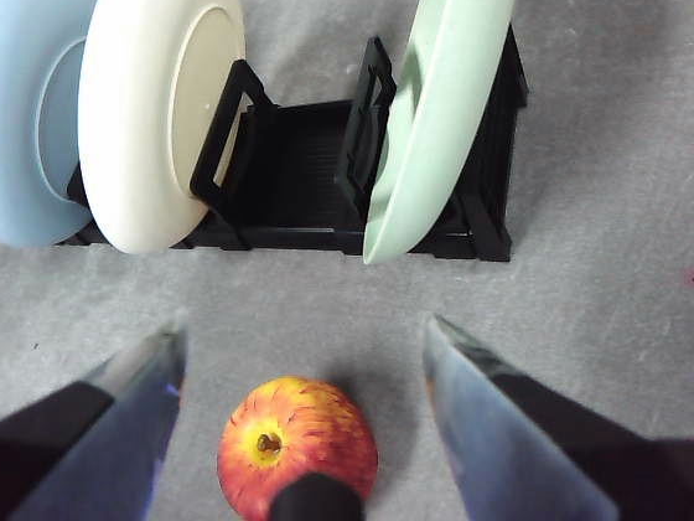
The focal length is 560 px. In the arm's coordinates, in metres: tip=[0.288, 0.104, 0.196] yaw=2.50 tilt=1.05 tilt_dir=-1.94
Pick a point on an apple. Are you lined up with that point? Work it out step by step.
Apple: at (295, 448)
Where the gripper would land if it went straight down: (463, 479)
Gap right in the image ≈ -0.060 m
Gap up in the image ≈ 0.005 m
Image right, in the arm's axes = (cos(yaw), sin(yaw)) = (cos(2.50), sin(2.50)) = (-0.801, 0.598)
Image up, in the arm's axes = (-sin(yaw), cos(yaw)) = (-0.598, -0.801)
Move = gap right · image right + gap up · image up = -0.060 · (-0.801, 0.598) + 0.005 · (-0.598, -0.801) = (0.045, -0.040) m
New position = tip + move = (0.288, 0.104) + (0.045, -0.040) = (0.333, 0.064) m
Distance to move = √(0.045² + (-0.040)²) = 0.060 m
Lined up (within 0.02 m)? 0.060 ≥ 0.02, so no
